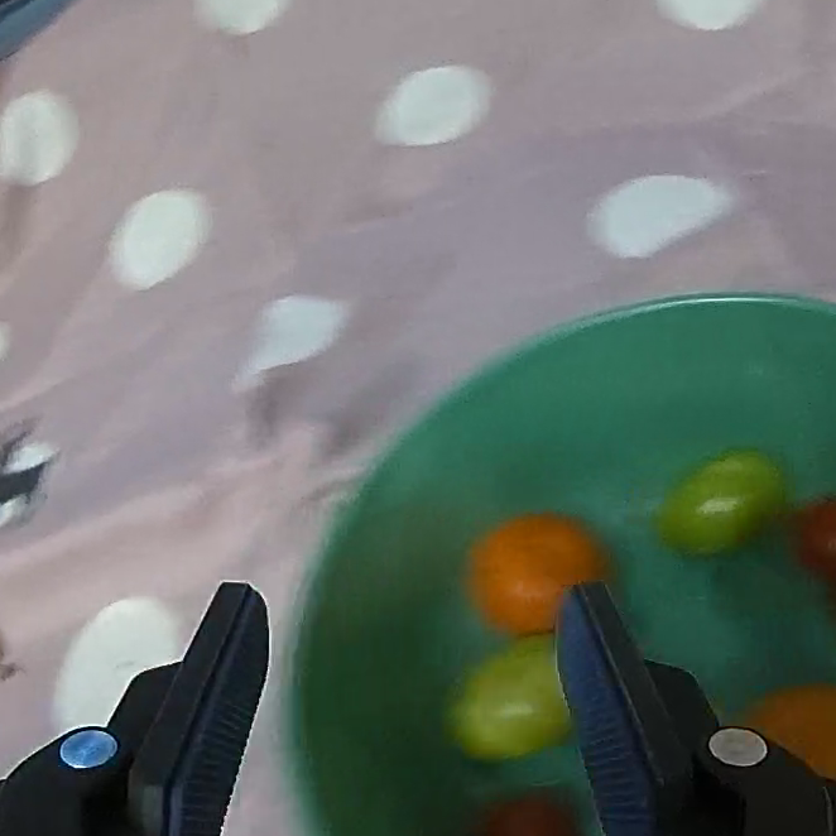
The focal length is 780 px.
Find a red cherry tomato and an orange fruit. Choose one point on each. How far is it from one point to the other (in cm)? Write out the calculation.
Red cherry tomato: at (832, 534), depth ≈ 21.1 cm
Orange fruit: at (523, 562), depth ≈ 23.2 cm
Gap in the image plane ≈ 9.5 cm
Depth gap = 23.2 − 21.1 = 2.1 cm
Straight-line distance = √(gap in the image plane² + depth gap²) = √(9.5² + 2.1²) = 9.7 cm
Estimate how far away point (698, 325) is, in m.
0.22
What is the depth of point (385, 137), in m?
0.47
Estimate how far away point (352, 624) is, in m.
0.21
